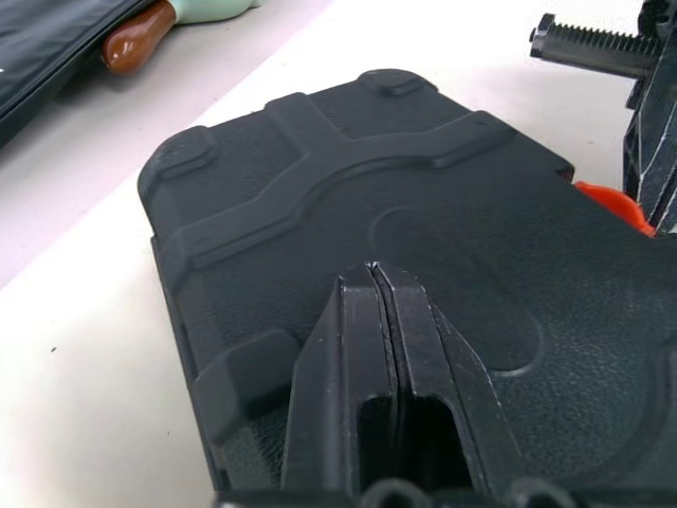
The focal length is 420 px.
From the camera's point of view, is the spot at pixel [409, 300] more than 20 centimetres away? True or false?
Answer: false
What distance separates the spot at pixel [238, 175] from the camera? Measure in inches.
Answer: 5.7 inches
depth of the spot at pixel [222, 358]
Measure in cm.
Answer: 9.6 centimetres
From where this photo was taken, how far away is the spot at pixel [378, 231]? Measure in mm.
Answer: 120 millimetres
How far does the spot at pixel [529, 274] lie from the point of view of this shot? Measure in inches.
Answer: 4.2 inches
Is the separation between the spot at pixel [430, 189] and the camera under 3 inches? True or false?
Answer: false
